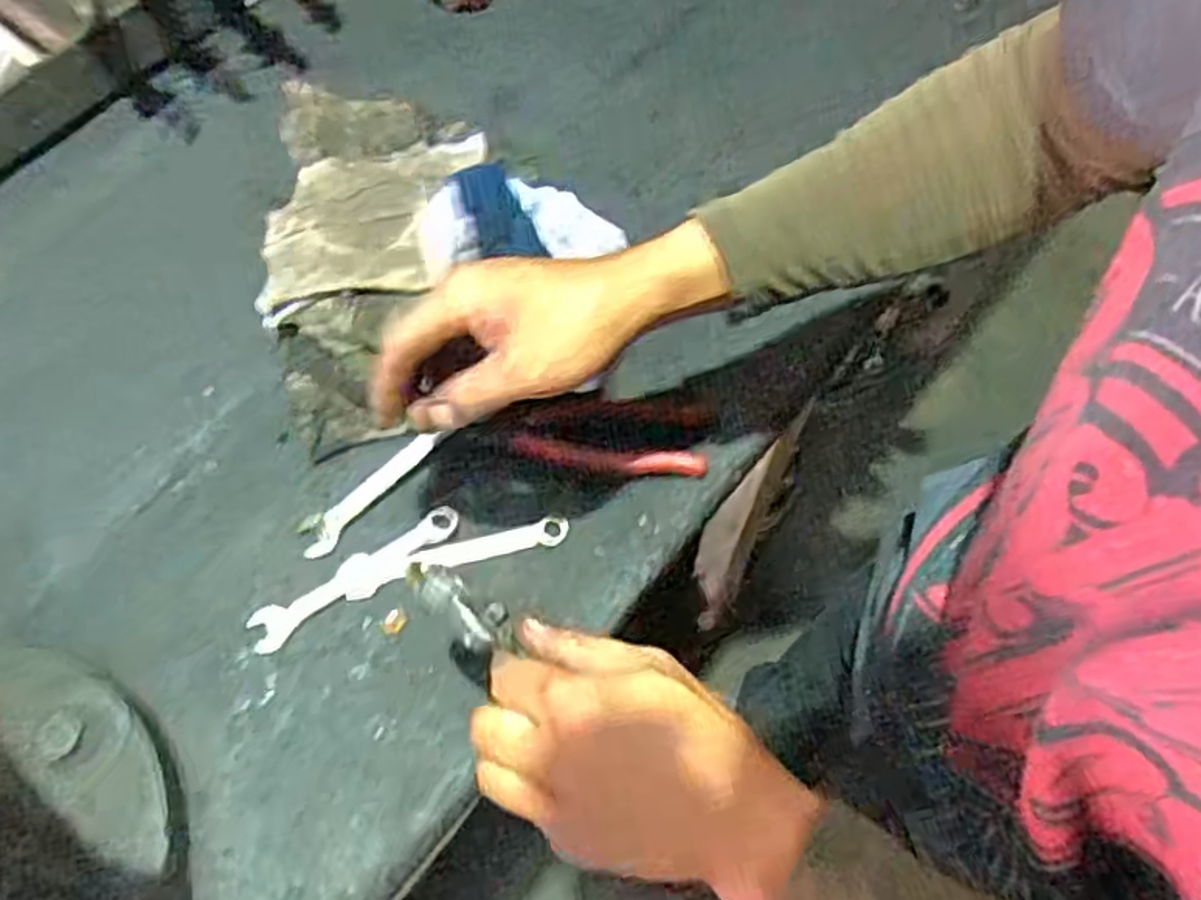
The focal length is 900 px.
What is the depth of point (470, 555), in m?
0.58
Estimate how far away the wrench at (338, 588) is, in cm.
57.5
